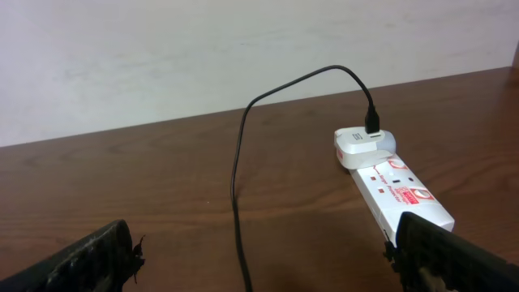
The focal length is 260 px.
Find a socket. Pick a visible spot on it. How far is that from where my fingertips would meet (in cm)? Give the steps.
Where the fingertips would meet: pixel (256, 241), depth ~ 9.5 cm
Socket: pixel (395, 193), depth ~ 28.8 cm
Ahead = object depth - fingertip depth = 28.8 - 9.5 = 19.3 cm
Right of the fingertips ~ 15.2 cm
Down from the fingertips ~ 1.9 cm
Total distance = sqrt(ahead**2 + right**2 + down**2) = sqrt(19.3**2 + 15.2**2 + 1.9**2) = 24.6 cm
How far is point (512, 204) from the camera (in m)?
0.280
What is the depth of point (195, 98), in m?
0.616
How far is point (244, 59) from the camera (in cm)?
57.0
